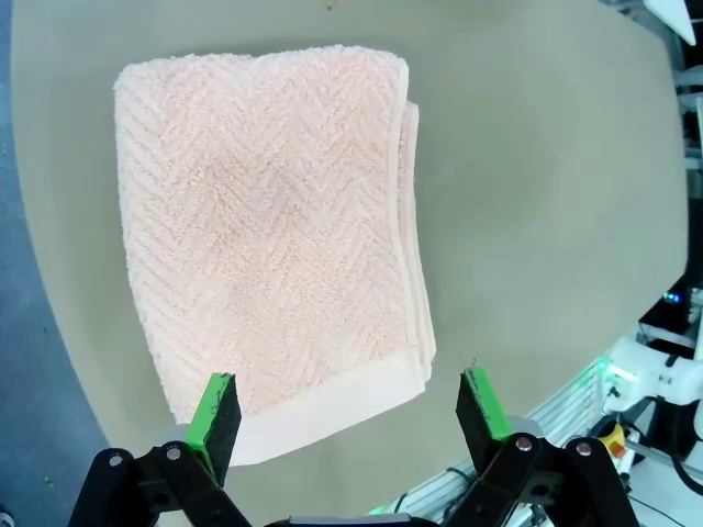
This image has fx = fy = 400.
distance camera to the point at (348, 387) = 275 millimetres
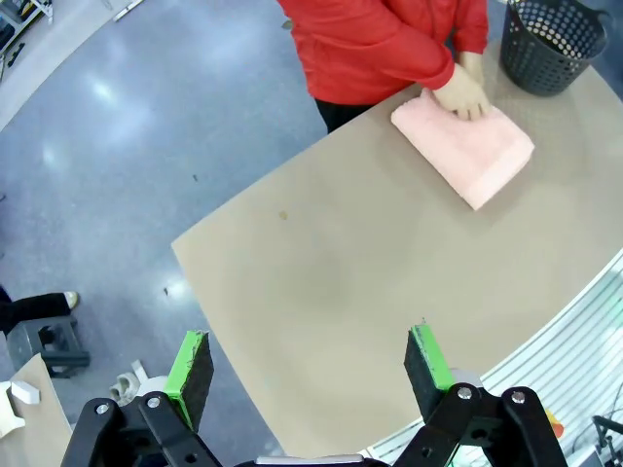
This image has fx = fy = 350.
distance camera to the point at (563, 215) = 629 millimetres
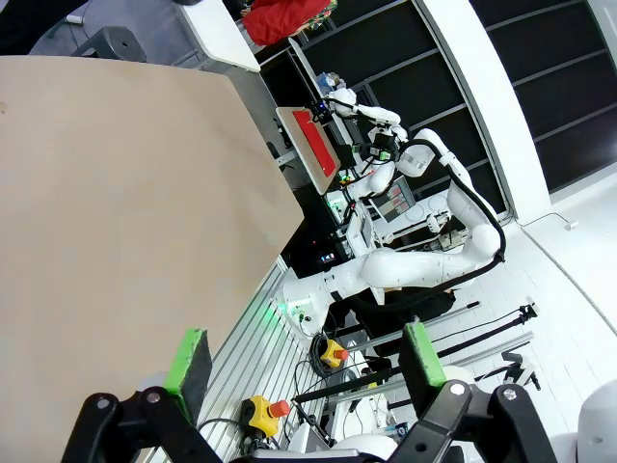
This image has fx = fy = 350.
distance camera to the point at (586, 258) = 3036 millimetres
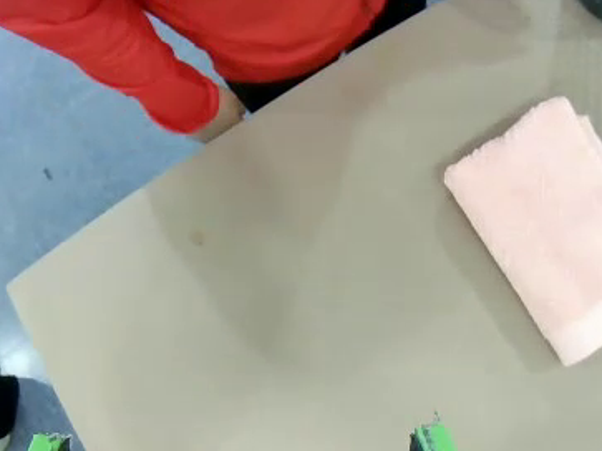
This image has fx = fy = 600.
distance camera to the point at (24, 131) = 1838 millimetres
